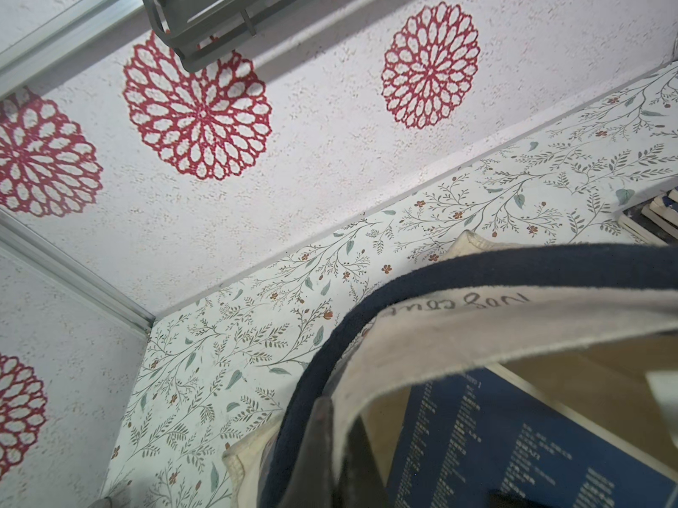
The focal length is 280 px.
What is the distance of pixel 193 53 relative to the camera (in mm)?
307

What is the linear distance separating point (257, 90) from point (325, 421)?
46.4 centimetres

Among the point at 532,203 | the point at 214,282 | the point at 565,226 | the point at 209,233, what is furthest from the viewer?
the point at 214,282

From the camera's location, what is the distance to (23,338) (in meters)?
0.453

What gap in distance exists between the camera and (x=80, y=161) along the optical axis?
0.433 m

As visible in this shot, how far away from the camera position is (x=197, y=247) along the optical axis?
574 mm

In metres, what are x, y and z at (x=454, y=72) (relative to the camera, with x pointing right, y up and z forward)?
(0.195, 0.287, 0.475)

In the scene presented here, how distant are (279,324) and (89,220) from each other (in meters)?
0.367

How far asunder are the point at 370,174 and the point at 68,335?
2.021 ft

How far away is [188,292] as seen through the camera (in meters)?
0.638

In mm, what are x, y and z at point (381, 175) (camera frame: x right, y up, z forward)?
(84, 148, 565)

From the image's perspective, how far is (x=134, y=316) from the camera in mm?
624

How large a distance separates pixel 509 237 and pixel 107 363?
0.747 meters

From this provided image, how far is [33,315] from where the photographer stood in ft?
1.563

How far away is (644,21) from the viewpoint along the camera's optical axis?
1.571 ft

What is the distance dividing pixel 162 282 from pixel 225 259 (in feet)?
0.460

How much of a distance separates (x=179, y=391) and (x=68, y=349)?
0.224m

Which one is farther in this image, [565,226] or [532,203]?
[532,203]

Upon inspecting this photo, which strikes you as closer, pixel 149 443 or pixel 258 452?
pixel 258 452

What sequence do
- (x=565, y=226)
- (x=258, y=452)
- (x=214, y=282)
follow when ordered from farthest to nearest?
(x=214, y=282) → (x=565, y=226) → (x=258, y=452)

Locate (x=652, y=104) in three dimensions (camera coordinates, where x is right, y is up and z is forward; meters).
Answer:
(0.506, 0.226, 0.452)

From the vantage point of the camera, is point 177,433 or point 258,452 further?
point 177,433

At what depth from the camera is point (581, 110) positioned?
19.99 inches
